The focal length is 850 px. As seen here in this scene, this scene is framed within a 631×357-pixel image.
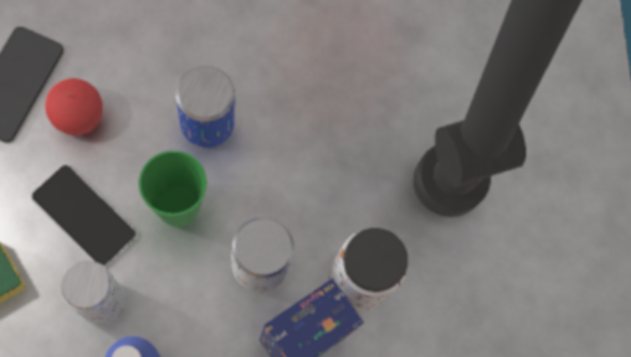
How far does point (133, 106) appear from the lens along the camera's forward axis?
1149mm

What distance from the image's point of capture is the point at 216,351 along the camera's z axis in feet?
3.49

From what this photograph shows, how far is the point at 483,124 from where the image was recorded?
929 mm

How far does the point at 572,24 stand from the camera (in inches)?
49.16

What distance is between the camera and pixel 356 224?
1.13 m

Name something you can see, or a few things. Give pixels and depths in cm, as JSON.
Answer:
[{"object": "jar", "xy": [93, 293], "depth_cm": 93.9}]

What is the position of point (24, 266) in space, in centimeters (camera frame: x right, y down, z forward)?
(-37.7, 11.4, 107.1)

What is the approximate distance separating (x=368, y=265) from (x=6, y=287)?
450mm

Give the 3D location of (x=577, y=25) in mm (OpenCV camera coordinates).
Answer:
(370, -217, 1249)

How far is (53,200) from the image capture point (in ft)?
3.58

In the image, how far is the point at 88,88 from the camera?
1087mm

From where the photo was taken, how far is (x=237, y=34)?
1.20 meters
